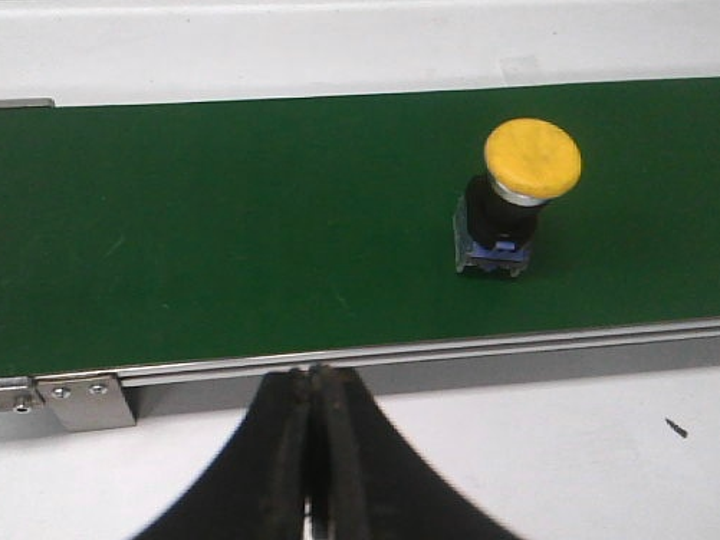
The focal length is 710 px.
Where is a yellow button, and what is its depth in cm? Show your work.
Location: (532, 157)
Edges: (490, 136), (576, 179)
Apparent span = √((576 - 490)² + (179 - 136)²) = 96 px
Actual span ≈ 3.7 cm
Depth = focal length × actual span / apparent span = 710 × 3.7 / 96 = 27.4 cm
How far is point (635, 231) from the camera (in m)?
0.36
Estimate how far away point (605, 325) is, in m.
0.33
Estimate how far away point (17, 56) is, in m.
0.48
